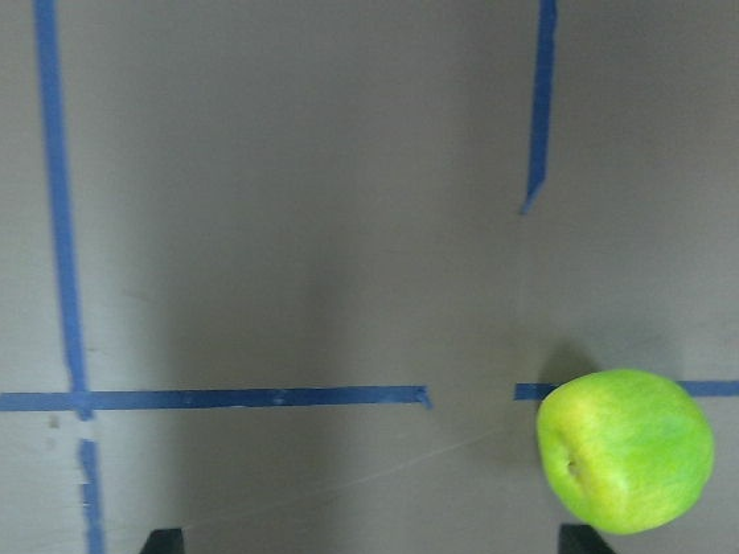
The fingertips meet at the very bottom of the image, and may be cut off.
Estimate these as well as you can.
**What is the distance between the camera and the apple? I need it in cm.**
30cm.

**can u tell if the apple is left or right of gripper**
Right.

